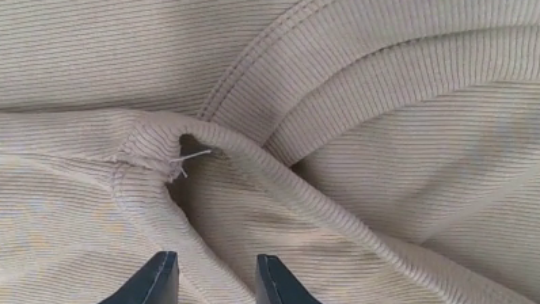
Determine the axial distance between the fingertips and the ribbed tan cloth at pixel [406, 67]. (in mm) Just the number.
57
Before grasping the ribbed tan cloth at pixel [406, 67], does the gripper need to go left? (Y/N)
N
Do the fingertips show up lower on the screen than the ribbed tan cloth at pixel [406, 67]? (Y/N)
Y
